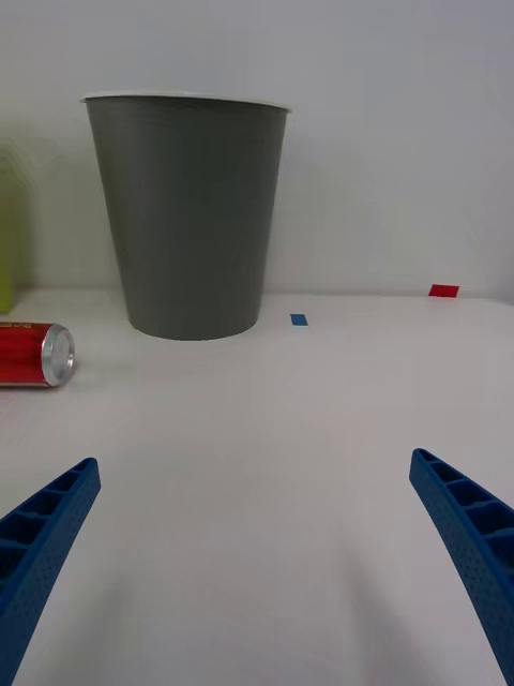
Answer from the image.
distance from the surface at 123,93 to the surface at 169,441 is roughly 0.282 metres
distance from the surface at 125,338 to the surface at 168,442 is roughly 0.189 metres
distance from the surface at 316,60 to the surface at 330,622 is roughly 0.544 metres
From the camera, the surface at 123,93 is more distant than the surface at 330,622 by 0.154 metres.
